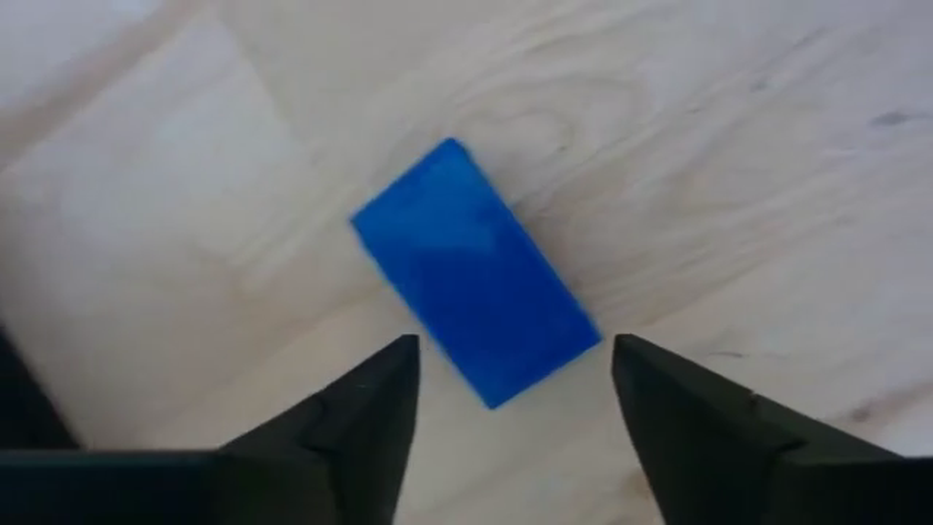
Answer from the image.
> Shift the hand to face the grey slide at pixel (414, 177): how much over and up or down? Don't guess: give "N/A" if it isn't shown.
N/A
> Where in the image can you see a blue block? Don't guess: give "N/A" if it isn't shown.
(474, 293)
